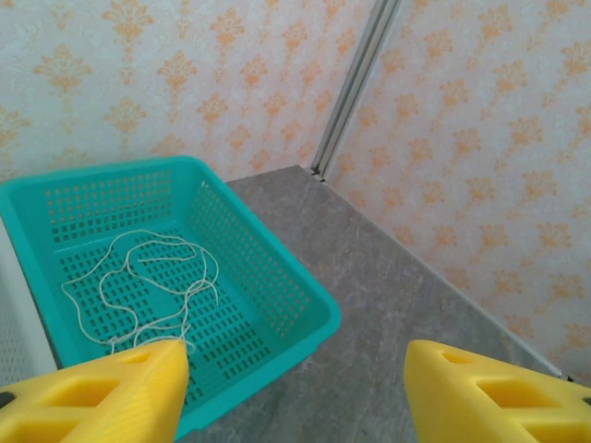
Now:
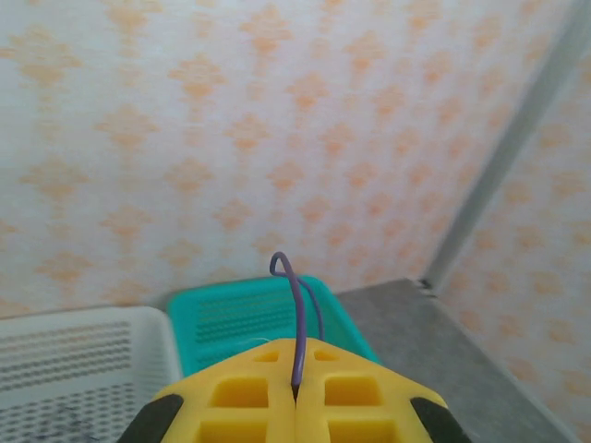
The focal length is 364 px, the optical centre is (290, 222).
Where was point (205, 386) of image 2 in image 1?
on the gripper
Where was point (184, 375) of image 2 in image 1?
[26, 263]
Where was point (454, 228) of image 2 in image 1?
[339, 108]
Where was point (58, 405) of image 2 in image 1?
out of view
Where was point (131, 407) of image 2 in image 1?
out of view
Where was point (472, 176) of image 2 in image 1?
[352, 47]
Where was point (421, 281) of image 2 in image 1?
[312, 168]
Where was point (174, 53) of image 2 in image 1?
out of view
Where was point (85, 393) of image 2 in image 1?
out of view
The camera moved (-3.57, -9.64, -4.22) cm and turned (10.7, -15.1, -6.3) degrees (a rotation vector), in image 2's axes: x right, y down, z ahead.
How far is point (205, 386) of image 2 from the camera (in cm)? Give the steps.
In image 1: it moves with the camera, so can't triangulate
Estimated depth ~ 6.8 cm
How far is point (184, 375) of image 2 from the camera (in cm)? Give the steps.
In image 1: (26, 263)
Lens distortion: small
Corrected for the turn = (26, 263) rotated by (-10.7, 15.1, 6.3) degrees = (140, 302)
Shift in y = 302 - 375 = -73 px
Pixels from centre = 302 - 222 = 80 px
Depth = (focal length * move down - pixels from centre * move ahead) / shift = (364 * (-9.64) - 80 * (-4.22)) / (-73) = (-3508.96 - (-337.6)) / (-73) = -3171.36 / (-73) = 43.4 cm
